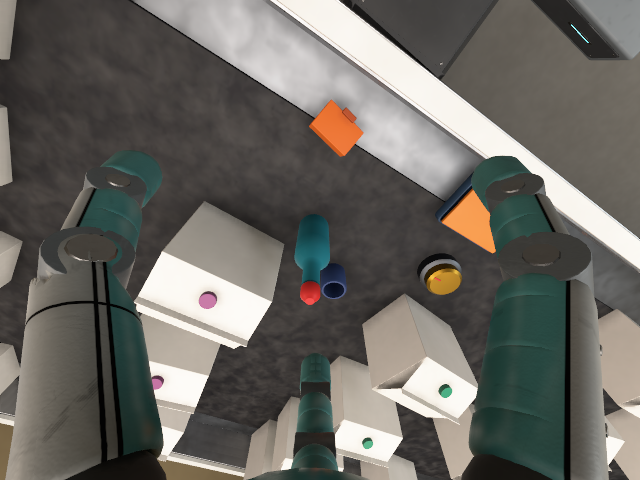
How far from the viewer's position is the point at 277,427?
1.17m

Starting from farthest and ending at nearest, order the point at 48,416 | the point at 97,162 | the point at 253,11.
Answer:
the point at 97,162, the point at 253,11, the point at 48,416

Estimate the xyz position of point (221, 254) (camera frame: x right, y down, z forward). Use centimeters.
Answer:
(-20.0, 2.9, 56.7)

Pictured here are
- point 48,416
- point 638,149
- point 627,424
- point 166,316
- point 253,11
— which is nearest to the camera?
point 48,416

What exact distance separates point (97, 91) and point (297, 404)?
45.46 inches

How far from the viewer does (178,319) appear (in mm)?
512

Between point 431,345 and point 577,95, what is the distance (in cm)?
145.0

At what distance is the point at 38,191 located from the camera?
65.8 centimetres

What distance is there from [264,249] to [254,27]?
43.4 cm

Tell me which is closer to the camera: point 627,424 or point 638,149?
point 627,424

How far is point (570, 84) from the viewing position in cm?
128.2

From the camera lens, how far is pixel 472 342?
3.083ft

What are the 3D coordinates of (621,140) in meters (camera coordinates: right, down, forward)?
(1.525, -0.503, 1.413)

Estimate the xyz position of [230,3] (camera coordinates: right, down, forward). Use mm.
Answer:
(-154, -408, 482)

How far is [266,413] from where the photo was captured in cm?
120.8

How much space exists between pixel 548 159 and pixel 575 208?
4.066ft

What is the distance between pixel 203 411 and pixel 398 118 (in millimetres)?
1346

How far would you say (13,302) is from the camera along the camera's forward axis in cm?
85.7

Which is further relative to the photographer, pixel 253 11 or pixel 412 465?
pixel 412 465

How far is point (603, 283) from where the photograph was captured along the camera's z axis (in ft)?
2.67

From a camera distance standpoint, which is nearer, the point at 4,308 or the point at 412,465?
the point at 4,308

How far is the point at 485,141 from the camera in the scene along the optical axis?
46.2 cm

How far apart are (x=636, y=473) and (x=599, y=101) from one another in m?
1.56
